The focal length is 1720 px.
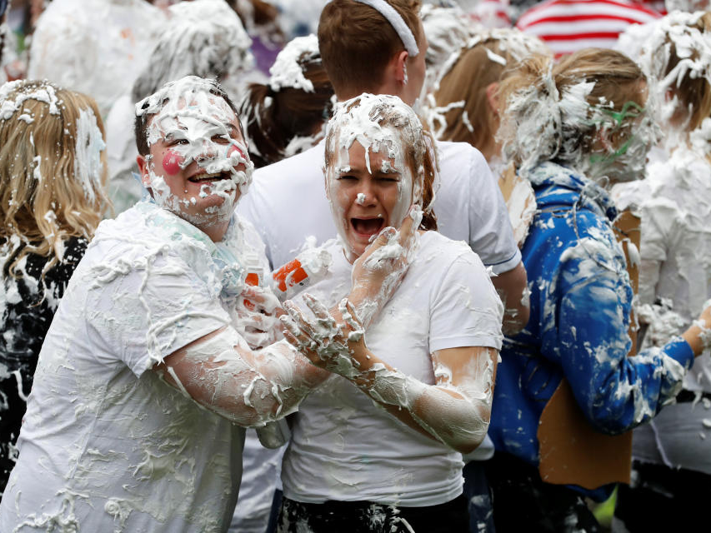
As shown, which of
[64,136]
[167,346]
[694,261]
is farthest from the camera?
[694,261]

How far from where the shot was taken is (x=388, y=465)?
4.37m

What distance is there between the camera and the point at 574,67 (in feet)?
20.8

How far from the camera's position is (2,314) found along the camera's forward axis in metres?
5.60

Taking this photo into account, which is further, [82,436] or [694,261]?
[694,261]

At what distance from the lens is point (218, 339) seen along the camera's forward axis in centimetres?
419

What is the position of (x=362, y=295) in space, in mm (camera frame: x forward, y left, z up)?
(4312, -17, -72)

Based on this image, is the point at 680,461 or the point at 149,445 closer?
the point at 149,445

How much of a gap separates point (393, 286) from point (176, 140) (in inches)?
27.3

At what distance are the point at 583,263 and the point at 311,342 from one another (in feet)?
6.43

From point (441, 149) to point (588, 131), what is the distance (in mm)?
706

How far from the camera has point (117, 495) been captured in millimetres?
4368

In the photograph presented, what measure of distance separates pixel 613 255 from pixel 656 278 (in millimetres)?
1818

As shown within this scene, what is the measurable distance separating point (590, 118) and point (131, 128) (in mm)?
3165

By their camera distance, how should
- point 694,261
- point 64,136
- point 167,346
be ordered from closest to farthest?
point 167,346 → point 64,136 → point 694,261

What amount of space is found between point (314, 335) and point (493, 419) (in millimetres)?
2145

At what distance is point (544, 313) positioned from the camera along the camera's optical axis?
5788mm

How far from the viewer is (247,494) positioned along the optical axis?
6742mm

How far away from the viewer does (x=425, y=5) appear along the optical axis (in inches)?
436

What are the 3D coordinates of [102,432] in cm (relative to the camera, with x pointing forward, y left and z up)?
(435, 64, -42)

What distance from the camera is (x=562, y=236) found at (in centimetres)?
585

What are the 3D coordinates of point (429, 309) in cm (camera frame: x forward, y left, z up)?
(444, -19, -11)
